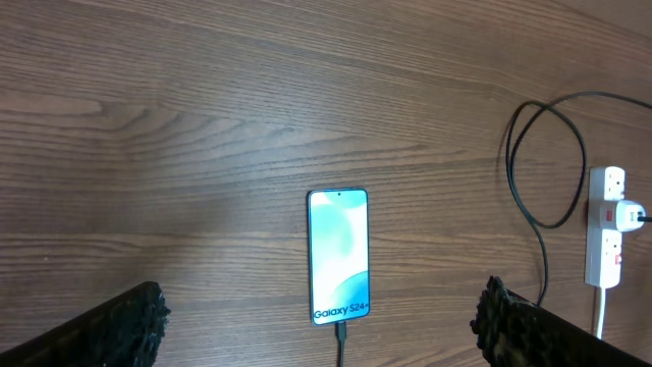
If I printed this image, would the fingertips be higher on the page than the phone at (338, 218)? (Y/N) N
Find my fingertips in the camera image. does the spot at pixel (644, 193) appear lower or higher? higher
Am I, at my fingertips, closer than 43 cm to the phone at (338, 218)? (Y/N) Y
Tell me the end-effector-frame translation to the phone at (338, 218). right by 1.5 cm / down by 13.7 cm / forward by 26.3 cm
